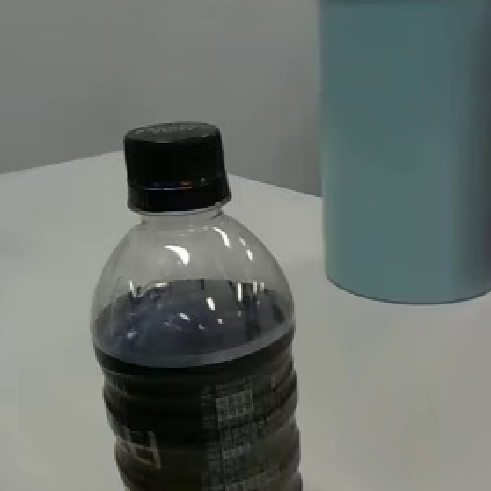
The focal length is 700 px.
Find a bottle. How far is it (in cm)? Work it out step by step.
Location: (205, 389)
Edges: (105, 380), (295, 372)
Size in pixels = sqrt((295 - 105)^2 + (380 - 372)^2) = 190 px
Actual size ≈ 6.4 cm
Depth = focal length * actual size / size in pixels = 700 * 6.4 / 190 = 23.6 cm
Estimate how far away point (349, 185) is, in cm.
51.3
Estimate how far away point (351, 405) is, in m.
0.405
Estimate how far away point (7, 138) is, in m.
1.376
